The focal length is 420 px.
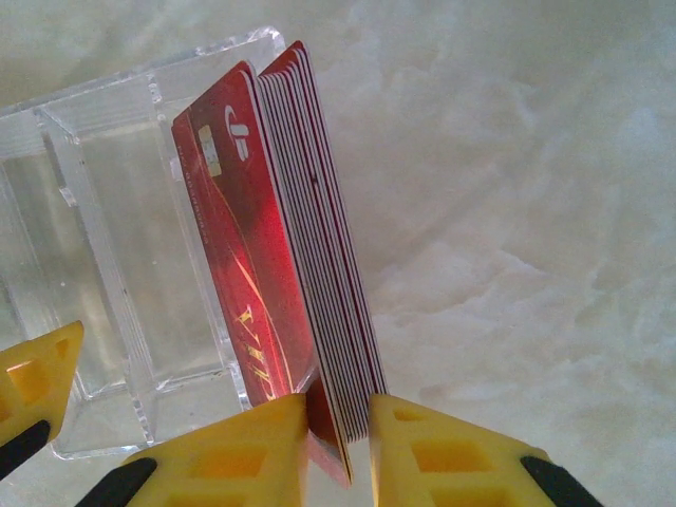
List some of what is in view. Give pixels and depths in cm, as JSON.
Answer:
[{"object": "credit cards", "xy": [307, 243], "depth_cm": 8.5}]

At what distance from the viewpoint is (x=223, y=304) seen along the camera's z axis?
0.405 ft

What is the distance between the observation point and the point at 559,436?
18.8cm

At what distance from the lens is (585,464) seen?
191 millimetres

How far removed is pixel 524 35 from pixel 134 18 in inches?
5.77

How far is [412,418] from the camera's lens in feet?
0.26

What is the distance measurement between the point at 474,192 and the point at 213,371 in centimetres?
13.1

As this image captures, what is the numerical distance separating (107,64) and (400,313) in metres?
0.15

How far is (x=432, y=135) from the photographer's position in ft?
0.53

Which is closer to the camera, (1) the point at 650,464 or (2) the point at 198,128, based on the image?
(2) the point at 198,128

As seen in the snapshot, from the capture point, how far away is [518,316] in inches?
6.97

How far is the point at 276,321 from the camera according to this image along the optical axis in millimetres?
98

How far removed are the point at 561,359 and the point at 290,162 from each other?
0.16 meters

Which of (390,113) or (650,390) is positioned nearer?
(390,113)

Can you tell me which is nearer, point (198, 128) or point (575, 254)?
point (198, 128)

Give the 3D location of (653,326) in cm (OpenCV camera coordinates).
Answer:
(13.9, 3.0, 18.1)

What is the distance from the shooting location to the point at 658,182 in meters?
0.17

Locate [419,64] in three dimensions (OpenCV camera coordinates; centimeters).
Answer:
(3.1, -7.4, 15.8)
